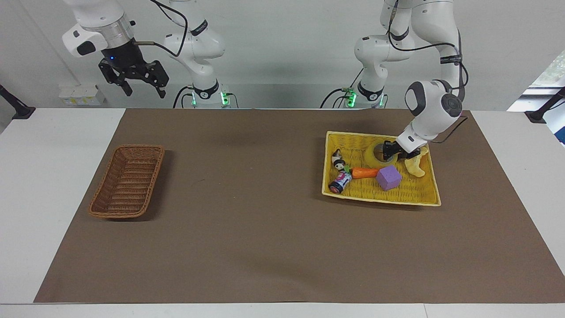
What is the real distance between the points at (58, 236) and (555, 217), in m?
1.694
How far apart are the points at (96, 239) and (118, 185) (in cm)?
19.6
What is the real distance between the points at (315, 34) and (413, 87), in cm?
98.4
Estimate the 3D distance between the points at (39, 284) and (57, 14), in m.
1.444
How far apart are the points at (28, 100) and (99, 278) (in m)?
1.908
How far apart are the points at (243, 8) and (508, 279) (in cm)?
164.3
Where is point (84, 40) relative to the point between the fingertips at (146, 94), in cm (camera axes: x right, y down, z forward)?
-2.3, -5.8, -19.4
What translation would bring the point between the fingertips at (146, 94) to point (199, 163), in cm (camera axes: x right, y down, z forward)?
3.1, 18.7, 35.0
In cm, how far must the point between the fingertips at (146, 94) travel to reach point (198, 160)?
40.1
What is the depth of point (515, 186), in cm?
102.5
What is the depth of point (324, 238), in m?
0.893
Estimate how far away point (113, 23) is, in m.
0.523
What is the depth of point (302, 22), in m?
1.557
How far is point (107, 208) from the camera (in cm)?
93.0
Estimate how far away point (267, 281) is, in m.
0.804
